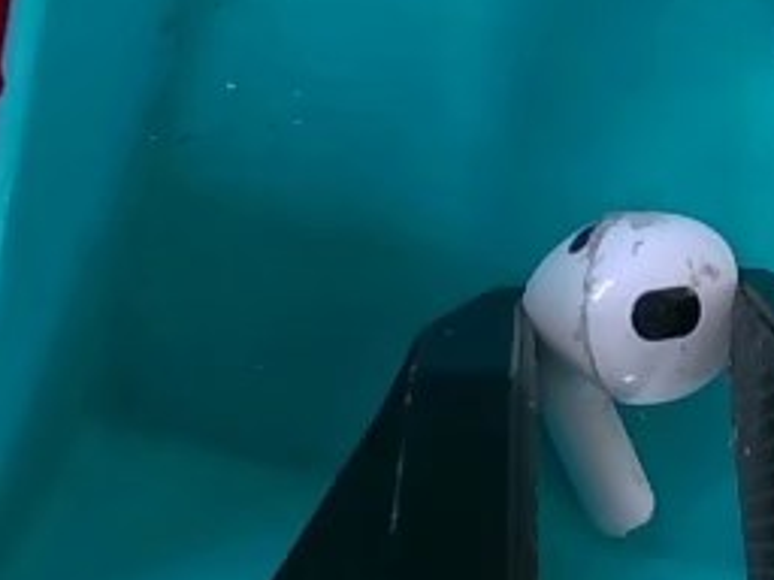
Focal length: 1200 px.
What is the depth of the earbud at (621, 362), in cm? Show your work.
Actual span ≈ 1.5 cm
Edges: (526, 315), (685, 394)
Apparent span = √((685 - 526)² + (394 - 315)²) = 178 px
Distance from the camera = focal length · actual span / apparent span = 1200 · 1.5 / 178 = 10.1 cm
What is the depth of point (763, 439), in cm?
8.4
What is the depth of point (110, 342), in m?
0.11
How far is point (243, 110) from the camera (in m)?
0.11
